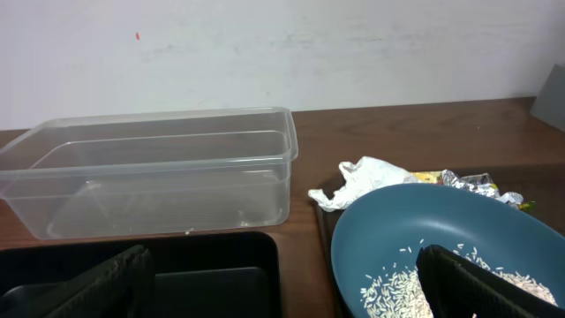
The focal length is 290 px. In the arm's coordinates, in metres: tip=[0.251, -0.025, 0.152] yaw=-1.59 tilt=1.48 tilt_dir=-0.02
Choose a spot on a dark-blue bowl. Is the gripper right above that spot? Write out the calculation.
Dark-blue bowl: pixel (404, 213)
Going straight down, the gripper lands: below the picture
Gap right in the picture ~ 0.128 m
Gap up in the picture ~ 0.170 m
Picture right, in the arm's axes = (cos(yaw), sin(yaw)) = (cos(-1.59), sin(-1.59)) = (-0.019, -1.000)
Picture up, in the arm's axes = (-sin(yaw), cos(yaw)) = (1.000, -0.019)
Move = gap right * picture right + gap up * picture up = 0.128 * (-0.019, -1.000) + 0.170 * (1.000, -0.019) = (0.168, -0.131) m
Target = tip + move = (0.251, -0.025) + (0.168, -0.131) = (0.419, -0.156) m
Length of the move = sqrt(0.168**2 + (-0.131)**2) = 0.213 m
Lined up (within 0.02 m)? 0.213 >= 0.02, so no
